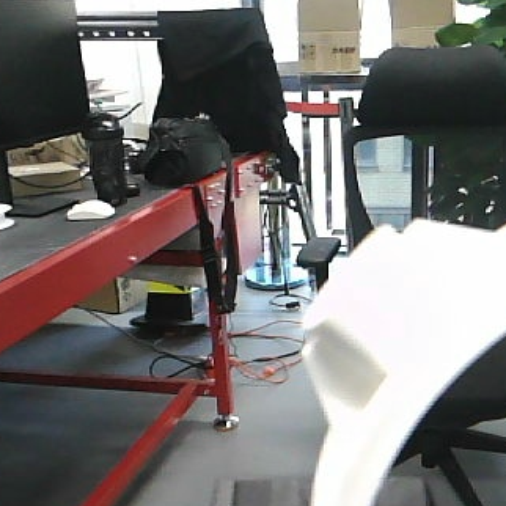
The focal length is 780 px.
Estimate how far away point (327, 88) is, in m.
3.183
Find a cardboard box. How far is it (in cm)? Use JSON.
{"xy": [326, 19], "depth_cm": 299.6}
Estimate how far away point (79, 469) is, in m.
2.152
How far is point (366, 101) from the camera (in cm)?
198.2
